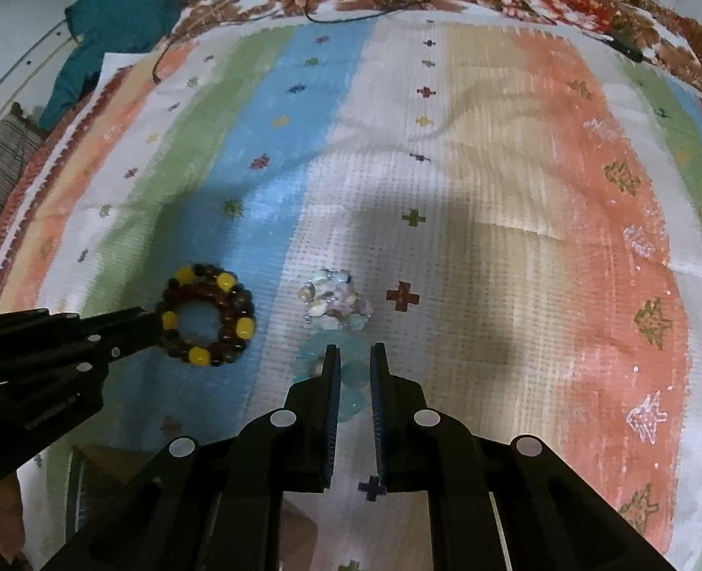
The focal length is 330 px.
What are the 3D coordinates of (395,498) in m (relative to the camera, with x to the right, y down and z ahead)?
(0.024, 0.119, 0.155)

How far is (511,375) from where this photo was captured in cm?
17.1

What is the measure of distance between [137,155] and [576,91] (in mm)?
537

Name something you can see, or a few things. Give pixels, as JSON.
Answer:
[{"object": "brown bracelet", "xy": [206, 314]}, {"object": "teal garment", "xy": [115, 20]}]

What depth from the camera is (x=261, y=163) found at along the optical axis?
0.274 metres

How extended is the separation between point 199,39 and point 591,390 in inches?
30.21

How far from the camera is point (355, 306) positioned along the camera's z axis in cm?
20.3

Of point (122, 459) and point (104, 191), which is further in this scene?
point (104, 191)

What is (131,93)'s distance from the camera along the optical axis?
1.388 feet

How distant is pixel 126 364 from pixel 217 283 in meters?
0.106

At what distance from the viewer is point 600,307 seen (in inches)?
6.87

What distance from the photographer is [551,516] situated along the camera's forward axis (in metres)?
0.042

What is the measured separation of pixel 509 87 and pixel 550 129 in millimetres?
74

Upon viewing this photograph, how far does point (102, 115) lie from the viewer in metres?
0.425

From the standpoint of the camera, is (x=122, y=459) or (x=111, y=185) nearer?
(x=122, y=459)

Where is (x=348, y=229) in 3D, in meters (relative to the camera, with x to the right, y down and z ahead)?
(-0.002, -0.039, 0.226)

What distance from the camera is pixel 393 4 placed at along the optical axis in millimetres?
404

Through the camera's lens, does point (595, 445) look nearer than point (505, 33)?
Yes
